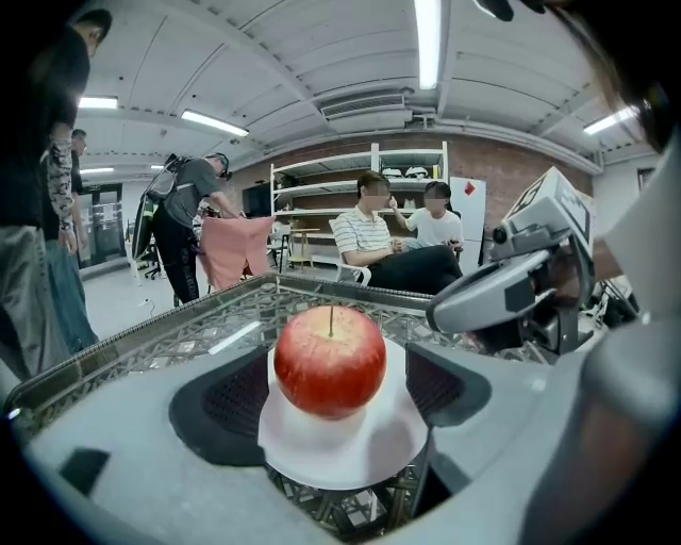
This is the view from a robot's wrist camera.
How far off is the spot at column 299, row 151 from whoever took this picture (cm)? Roughly is fine. 323
What's the depth of the spot at column 314, row 226 in this frame (cm)? Roughly is fine. 334
Can you tell how far the spot at column 286, row 354 is from the camera (cm)? Roughly is fine. 9
From this vantage point, how far off is the spot at column 324, row 202 (cm)? Roughly is fine. 327
In three-dimensional space, how far apart are the spot at column 413, row 134 and the spot at column 299, row 151 (cm)? Roughly is fine. 249
Looking at this photo, what's the depth of the spot at column 268, row 203 (cm)? Roughly is fine. 340
Give me the range from the camera to the spot at column 413, row 134. Answer in cm. Roughly is fine. 234
Camera distance of the spot at column 413, row 209 (cm)? Roughly is fine. 216
